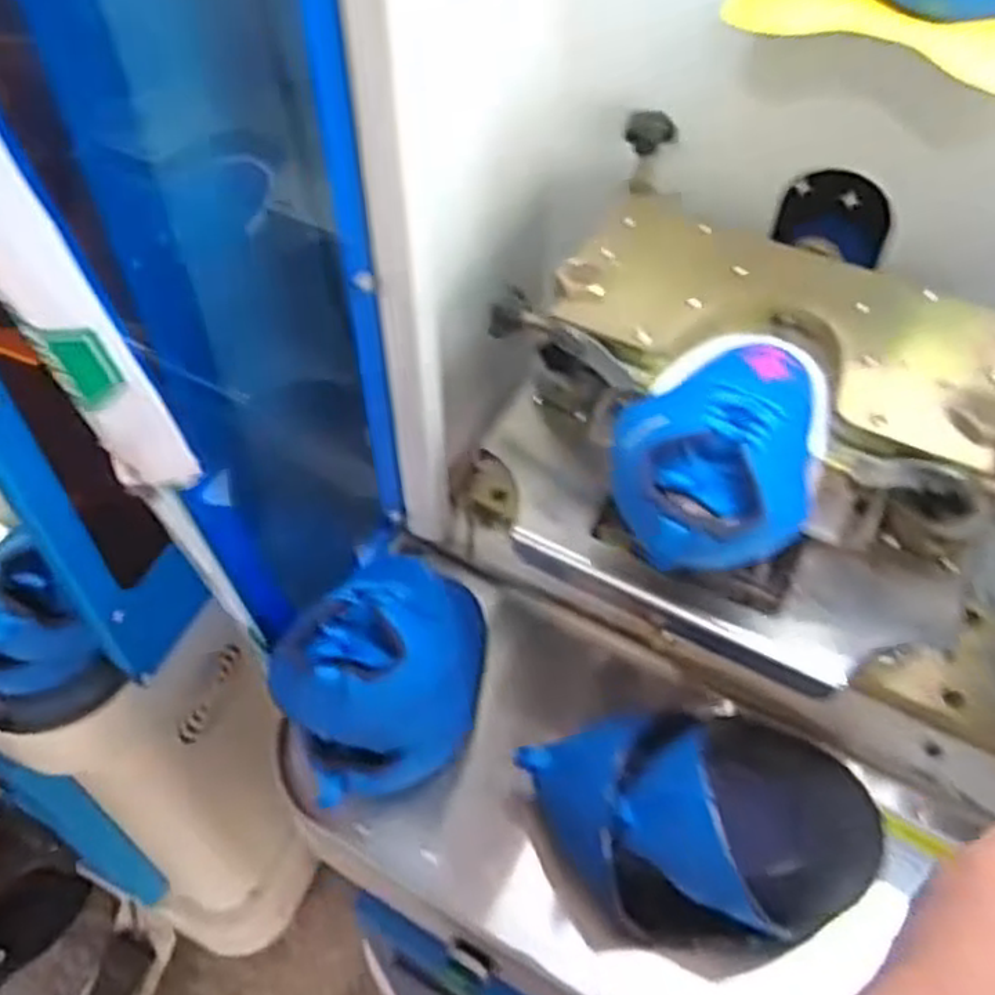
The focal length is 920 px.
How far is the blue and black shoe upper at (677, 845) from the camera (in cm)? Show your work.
Endpoints: (537, 813), (884, 833)
True span ≈ 21.4 cm
Span in pixels = √((884 - 537)² + (833 - 813)²) = 348 px
Depth = focal length · true span / span in pixels = 920 · 21.4 / 348 = 56.6 cm
